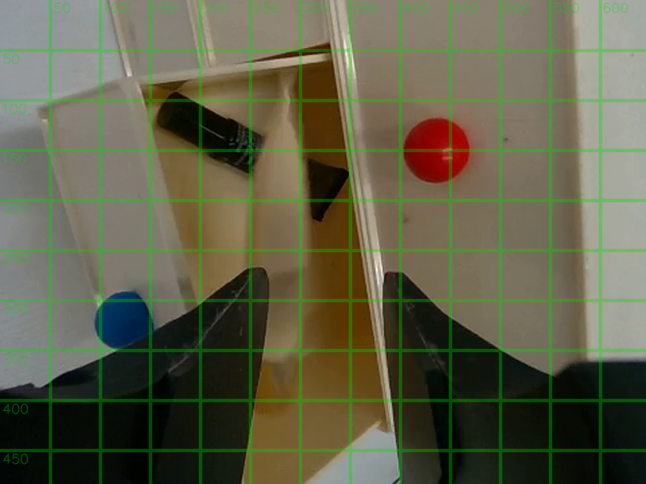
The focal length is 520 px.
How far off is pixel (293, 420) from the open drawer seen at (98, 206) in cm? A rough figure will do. approximately 12 cm
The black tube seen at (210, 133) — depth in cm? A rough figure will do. approximately 21 cm
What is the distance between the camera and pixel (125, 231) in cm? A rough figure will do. approximately 16 cm
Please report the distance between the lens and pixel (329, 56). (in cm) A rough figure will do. approximately 18 cm
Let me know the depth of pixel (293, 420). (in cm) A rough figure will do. approximately 22 cm
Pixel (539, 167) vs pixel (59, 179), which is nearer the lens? pixel (539, 167)
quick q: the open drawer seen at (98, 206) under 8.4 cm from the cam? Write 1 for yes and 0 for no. 0
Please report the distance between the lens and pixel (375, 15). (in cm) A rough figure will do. approximately 16 cm
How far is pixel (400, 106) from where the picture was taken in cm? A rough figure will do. approximately 17 cm
